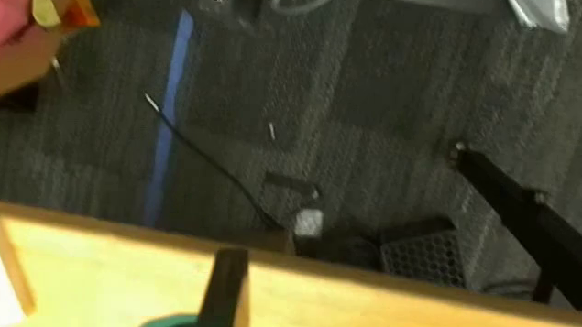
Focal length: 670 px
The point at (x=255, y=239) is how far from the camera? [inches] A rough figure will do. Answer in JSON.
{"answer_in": 49}
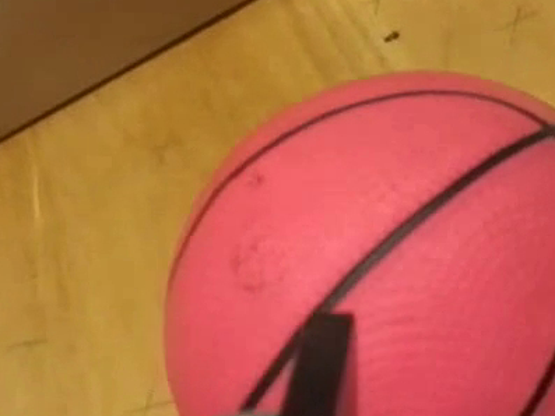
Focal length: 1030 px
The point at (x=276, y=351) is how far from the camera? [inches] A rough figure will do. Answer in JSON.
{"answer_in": 7}
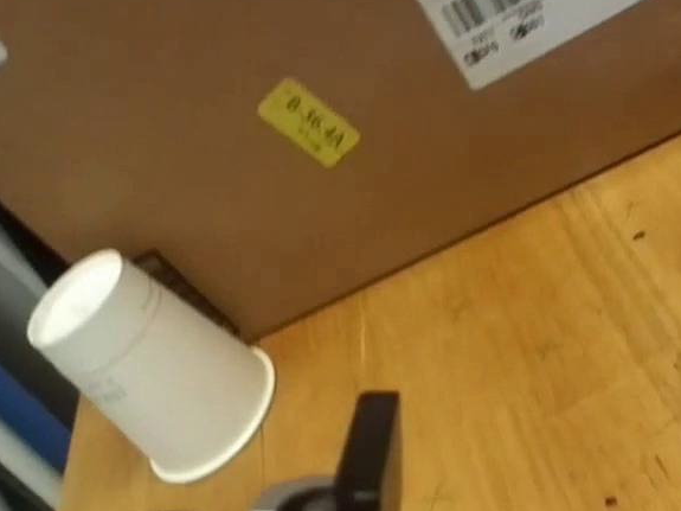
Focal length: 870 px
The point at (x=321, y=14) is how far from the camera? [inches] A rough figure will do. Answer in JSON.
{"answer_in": 16}
